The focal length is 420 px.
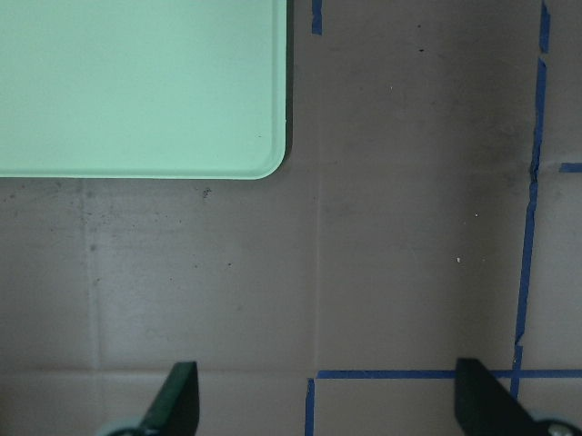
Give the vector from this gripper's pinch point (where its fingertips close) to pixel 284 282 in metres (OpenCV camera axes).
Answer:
(-0.021, 0.011, 0.305)

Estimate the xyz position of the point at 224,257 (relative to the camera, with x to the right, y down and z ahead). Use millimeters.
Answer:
(-74, 42, 461)

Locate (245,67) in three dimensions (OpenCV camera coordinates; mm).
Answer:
(-47, -156, 432)

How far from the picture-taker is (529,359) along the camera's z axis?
1.580 feet

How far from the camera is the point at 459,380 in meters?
0.142

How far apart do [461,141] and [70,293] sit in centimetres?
45.4

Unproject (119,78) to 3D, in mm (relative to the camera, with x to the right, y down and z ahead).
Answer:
(-176, -144, 430)

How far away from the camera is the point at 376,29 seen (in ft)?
1.411

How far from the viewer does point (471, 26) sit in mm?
431

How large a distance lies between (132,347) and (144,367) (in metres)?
0.027

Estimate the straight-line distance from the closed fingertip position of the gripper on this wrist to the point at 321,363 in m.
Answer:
0.337

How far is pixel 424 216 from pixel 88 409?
17.22 inches

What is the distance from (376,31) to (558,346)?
0.405m

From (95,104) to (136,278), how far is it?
0.620ft

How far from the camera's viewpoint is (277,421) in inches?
19.24

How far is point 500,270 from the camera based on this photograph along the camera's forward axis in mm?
467

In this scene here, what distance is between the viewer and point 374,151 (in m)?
0.447

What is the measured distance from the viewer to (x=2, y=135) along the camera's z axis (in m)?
0.437

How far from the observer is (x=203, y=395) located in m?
0.483

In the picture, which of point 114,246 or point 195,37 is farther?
point 114,246

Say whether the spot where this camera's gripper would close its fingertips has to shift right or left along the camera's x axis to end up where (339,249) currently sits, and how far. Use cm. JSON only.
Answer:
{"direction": "right", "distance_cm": 3.9}

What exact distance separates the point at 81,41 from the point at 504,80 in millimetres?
435

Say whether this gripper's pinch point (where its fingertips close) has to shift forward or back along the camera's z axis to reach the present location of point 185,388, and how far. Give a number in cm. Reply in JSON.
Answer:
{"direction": "back", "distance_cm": 3.0}

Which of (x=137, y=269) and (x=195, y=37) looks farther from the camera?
(x=137, y=269)

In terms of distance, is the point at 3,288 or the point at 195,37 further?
the point at 3,288
